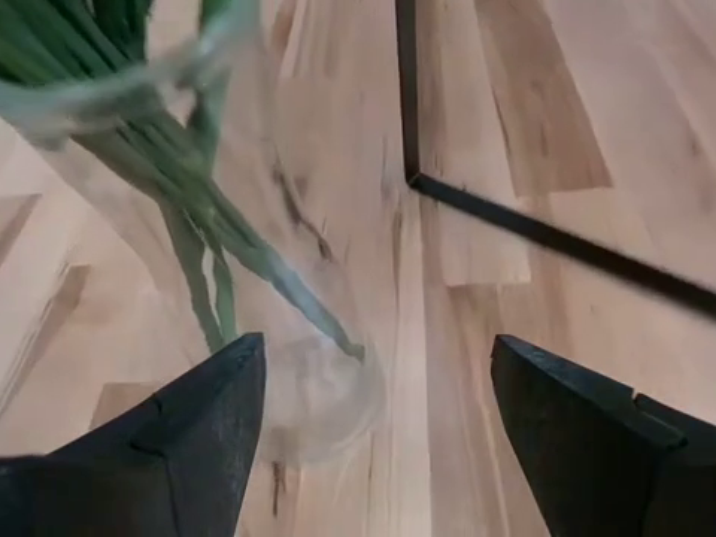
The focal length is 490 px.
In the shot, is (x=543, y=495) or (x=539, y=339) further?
(x=539, y=339)

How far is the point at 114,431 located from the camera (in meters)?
0.062

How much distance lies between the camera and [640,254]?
0.652ft

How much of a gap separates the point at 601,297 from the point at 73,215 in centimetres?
26.7

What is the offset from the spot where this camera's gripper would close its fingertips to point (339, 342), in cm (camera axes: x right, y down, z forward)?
(-1.4, 1.1, 8.2)

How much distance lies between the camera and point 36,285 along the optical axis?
0.234 meters

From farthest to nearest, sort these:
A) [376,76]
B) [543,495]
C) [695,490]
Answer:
[376,76] > [543,495] > [695,490]

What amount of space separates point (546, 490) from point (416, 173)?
0.178 metres

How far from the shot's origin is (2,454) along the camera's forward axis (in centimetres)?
18.2

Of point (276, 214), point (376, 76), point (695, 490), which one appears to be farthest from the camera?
point (376, 76)

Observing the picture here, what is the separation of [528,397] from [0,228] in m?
0.297

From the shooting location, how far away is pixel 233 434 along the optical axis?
81mm

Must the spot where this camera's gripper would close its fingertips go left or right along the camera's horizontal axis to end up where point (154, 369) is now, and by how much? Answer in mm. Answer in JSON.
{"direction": "left", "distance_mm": 91}

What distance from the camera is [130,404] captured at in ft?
0.615

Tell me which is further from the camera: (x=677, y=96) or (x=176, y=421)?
(x=677, y=96)

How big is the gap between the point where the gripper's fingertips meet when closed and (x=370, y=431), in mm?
71

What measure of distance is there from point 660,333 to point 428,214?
10.3cm

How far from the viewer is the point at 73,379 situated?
0.650 ft

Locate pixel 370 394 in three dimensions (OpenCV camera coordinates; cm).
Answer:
(0.5, 4.6, 17.7)

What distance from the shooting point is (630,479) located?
65 mm

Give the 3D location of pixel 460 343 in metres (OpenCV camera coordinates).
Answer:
(0.039, 0.029, 0.185)

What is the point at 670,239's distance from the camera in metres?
0.201

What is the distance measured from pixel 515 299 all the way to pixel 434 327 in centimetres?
3.4

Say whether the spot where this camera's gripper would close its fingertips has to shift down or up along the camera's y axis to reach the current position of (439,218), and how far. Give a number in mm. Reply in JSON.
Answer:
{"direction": "up", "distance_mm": 41}

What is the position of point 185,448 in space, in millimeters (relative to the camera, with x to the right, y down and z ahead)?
(-23, 24, 63)

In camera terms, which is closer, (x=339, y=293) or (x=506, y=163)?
(x=339, y=293)

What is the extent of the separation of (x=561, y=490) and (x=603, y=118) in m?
0.224
